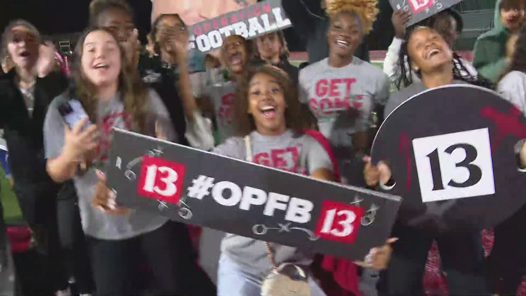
* **true width of the gray t-shirt near (90, 179) (meters):** 0.50
